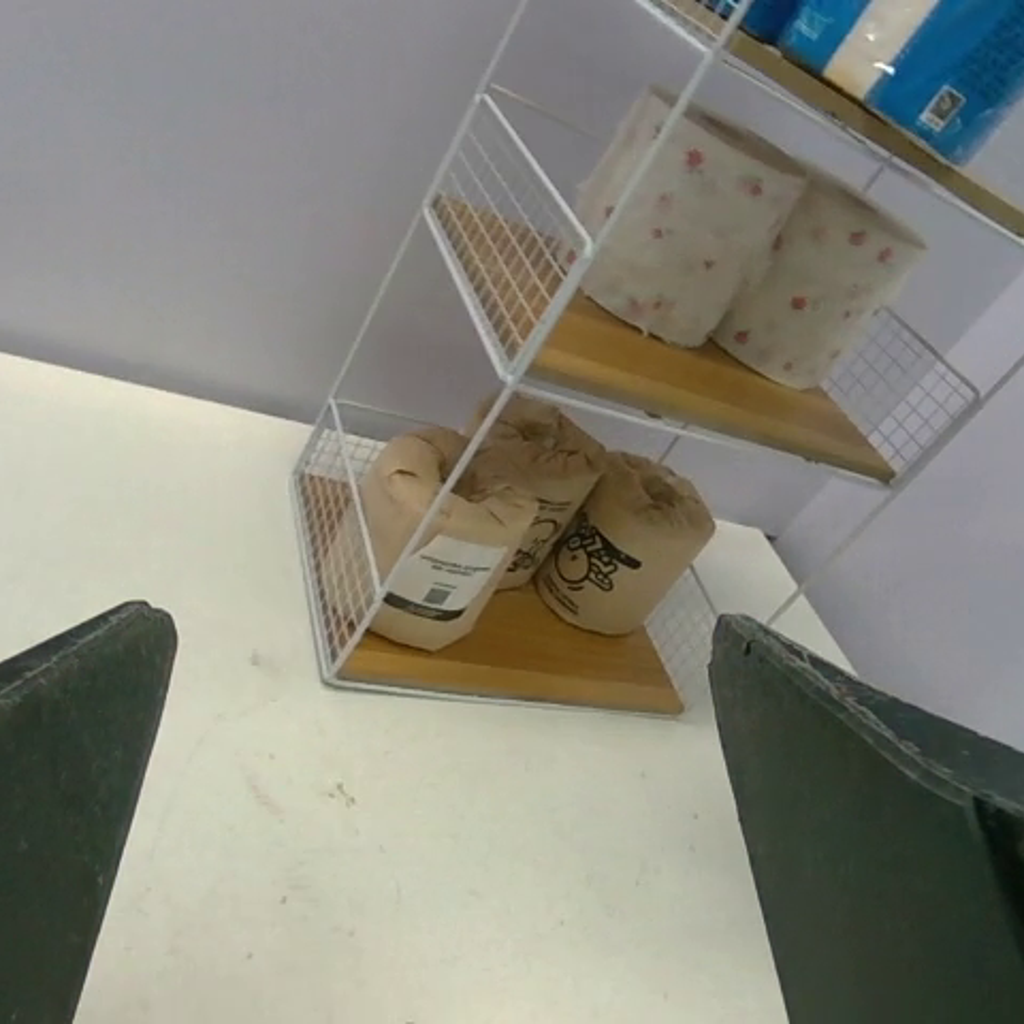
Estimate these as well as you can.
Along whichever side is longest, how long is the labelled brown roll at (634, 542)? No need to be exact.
My estimate is 14 cm.

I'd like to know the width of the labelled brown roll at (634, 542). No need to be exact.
9 cm

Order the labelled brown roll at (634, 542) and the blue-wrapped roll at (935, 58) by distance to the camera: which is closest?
The closer one is the blue-wrapped roll.

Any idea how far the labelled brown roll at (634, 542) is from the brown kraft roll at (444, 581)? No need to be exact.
~17 cm

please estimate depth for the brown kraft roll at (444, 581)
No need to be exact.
The camera is 57 cm from the brown kraft roll at (444, 581).

